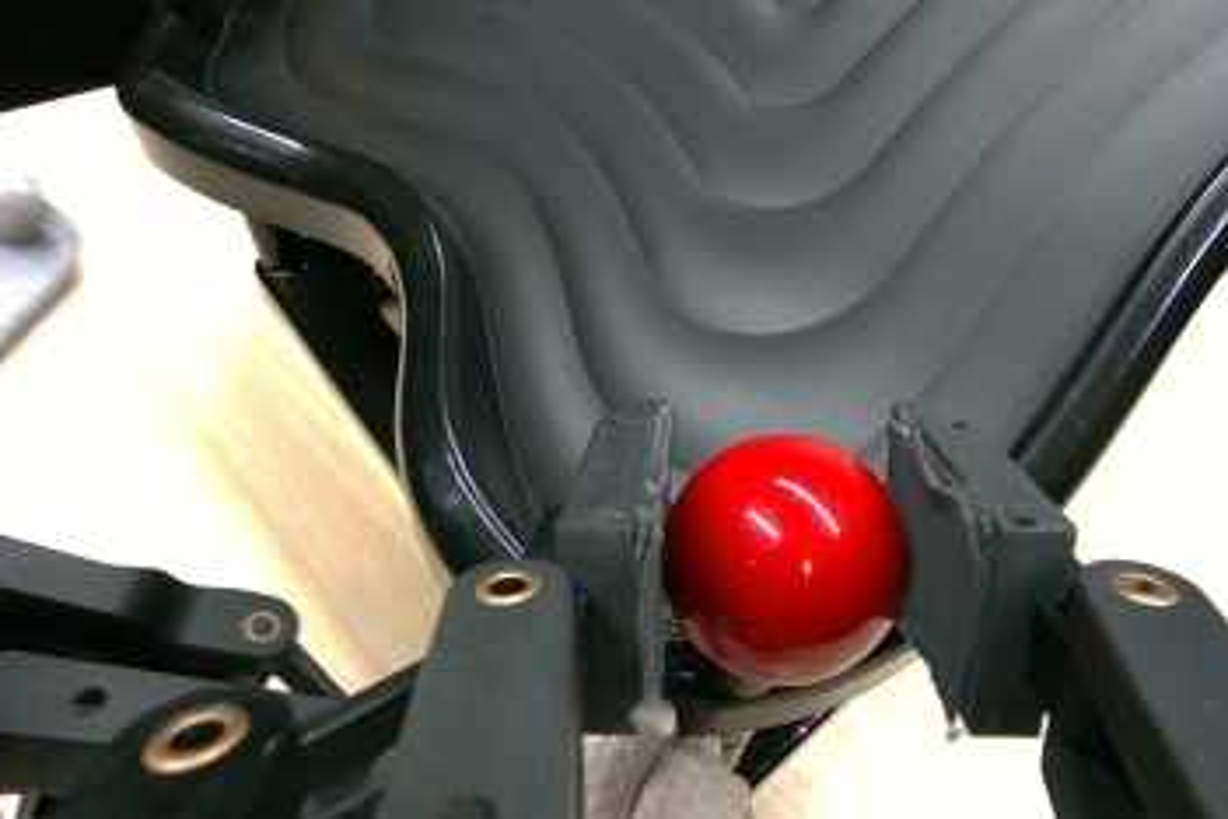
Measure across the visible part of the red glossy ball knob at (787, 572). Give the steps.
True span ≈ 3.0 cm
Opposite edges: (777, 434), (796, 685)
Span in pixels = √((796 - 777)² + (685 - 434)²) = 252 px
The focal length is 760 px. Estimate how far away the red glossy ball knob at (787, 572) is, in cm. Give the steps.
Depth = focal length × true span / span in pixels = 760 × 3.0 / 252 = 9.0 cm
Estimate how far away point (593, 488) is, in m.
0.08
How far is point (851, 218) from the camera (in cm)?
15.5
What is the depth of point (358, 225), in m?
0.16
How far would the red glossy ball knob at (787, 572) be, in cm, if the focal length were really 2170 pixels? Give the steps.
Depth = focal length × true span / span in pixels = 2170 × 3.0 / 252 = 25.8 cm
